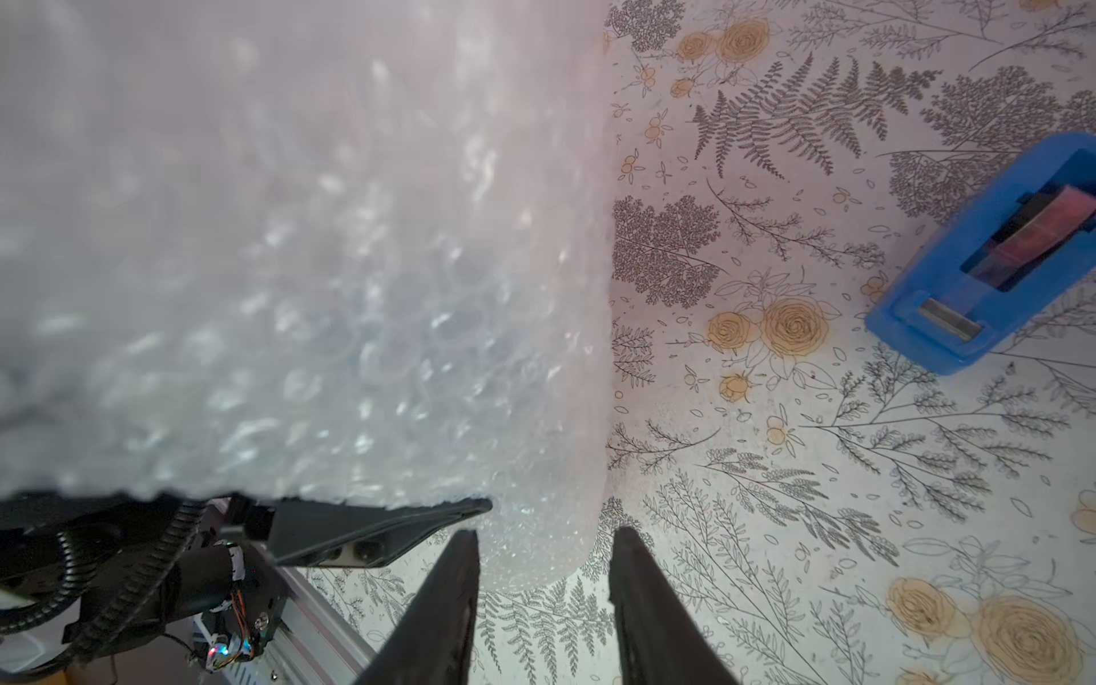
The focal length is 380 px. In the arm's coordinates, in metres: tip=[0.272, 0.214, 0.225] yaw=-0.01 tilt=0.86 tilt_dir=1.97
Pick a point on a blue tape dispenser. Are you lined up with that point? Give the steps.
Blue tape dispenser: pixel (968, 283)
Going straight down, the gripper lands at: (665, 497)
Error right in the image ≈ 0.174 m
Error up in the image ≈ 0.111 m
Image right, in the arm's axes = (cos(yaw), sin(yaw)) = (cos(-0.01), sin(-0.01)) = (1.000, -0.010)
Image up, in the arm's axes = (-sin(yaw), cos(yaw)) = (0.010, 1.000)
Move = error right · image right + error up · image up = 0.174 · (1.000, -0.010) + 0.111 · (0.010, 1.000) = (0.175, 0.109) m
Target = tip + move = (0.272, 0.214) + (0.175, 0.109) = (0.447, 0.323) m
Distance to move = √(0.175² + 0.109²) = 0.206 m
Lined up (within 0.02 m)? 0.206 ≥ 0.02, so no
